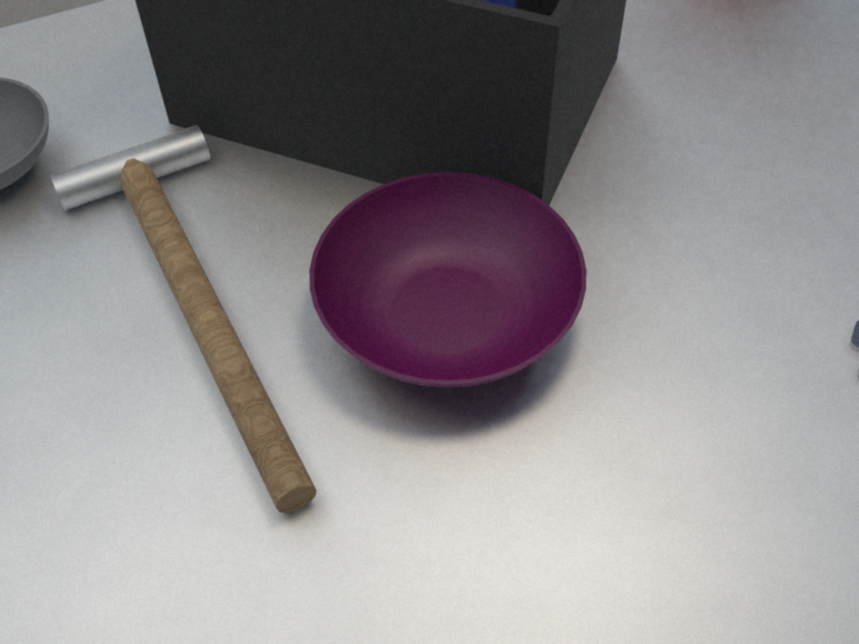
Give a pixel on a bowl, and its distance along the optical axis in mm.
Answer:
[447,278], 702 mm

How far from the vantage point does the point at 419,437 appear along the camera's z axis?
63.2 centimetres

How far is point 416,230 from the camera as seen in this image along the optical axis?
71.4 cm

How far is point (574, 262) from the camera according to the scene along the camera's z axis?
2.180 feet

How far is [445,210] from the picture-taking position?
0.71 m

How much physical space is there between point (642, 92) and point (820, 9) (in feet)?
0.63

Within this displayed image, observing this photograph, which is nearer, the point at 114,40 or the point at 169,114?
the point at 169,114

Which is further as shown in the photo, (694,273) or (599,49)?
(599,49)

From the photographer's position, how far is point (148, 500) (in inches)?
23.96

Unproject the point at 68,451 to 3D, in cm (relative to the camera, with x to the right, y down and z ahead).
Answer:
(-21.8, 7.8, 62.9)

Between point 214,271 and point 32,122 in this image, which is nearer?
point 214,271

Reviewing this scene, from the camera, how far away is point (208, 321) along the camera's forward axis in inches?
25.83

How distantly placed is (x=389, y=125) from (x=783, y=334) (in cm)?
29.6

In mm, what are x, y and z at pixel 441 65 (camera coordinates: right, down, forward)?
(8, -161, 656)

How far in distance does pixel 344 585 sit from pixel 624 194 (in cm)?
35.2

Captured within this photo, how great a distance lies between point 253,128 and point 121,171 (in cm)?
10.1

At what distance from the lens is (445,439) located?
63.1 centimetres

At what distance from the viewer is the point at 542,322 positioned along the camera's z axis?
0.66 m
